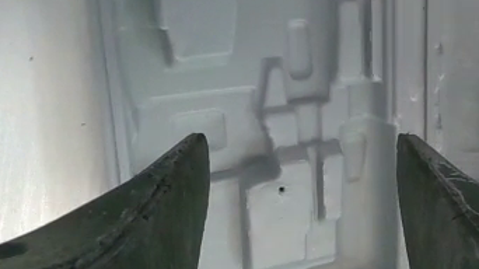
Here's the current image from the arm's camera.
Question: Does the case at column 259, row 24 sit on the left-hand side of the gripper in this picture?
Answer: yes

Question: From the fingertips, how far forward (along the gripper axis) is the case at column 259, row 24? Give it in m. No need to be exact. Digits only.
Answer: 0.07

